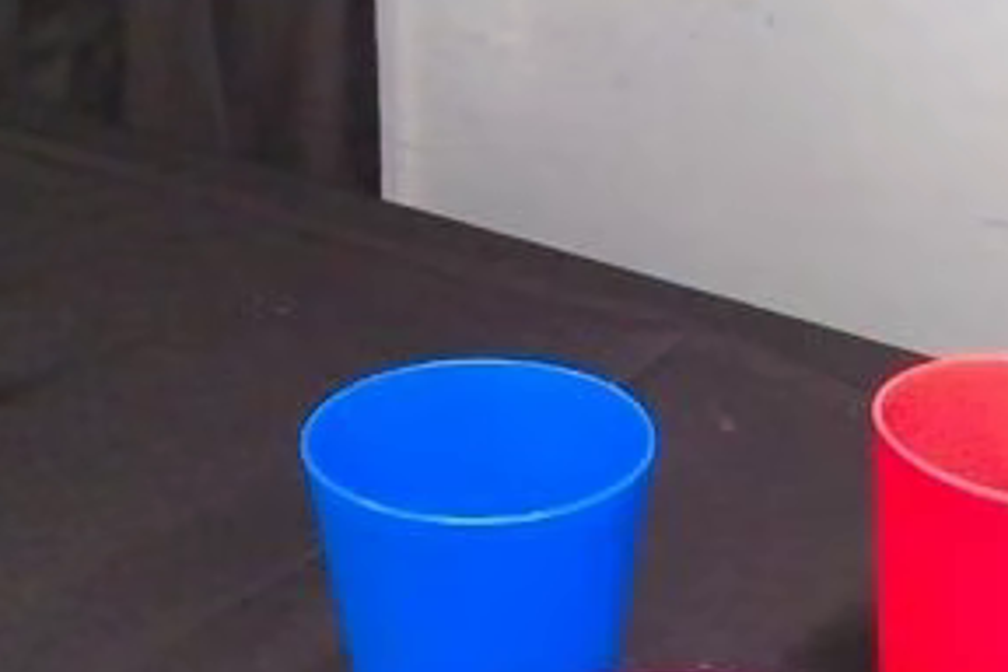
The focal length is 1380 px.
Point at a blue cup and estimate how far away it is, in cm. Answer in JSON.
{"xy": [481, 481], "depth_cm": 28.5}
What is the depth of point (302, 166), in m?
0.951
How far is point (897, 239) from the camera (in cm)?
79.5
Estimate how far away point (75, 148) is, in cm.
69.6
